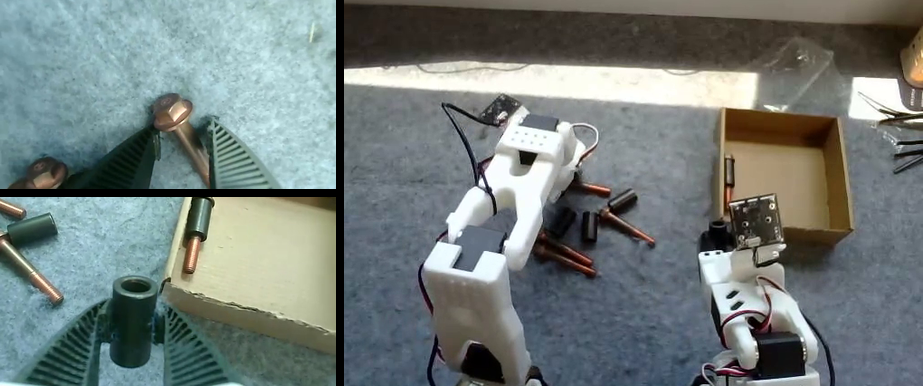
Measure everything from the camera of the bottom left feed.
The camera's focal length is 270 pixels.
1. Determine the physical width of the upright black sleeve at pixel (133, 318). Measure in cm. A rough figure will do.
~2 centimeters
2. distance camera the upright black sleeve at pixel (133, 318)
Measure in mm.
~114 millimeters
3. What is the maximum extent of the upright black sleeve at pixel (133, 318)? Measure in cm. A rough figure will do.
~4 centimeters
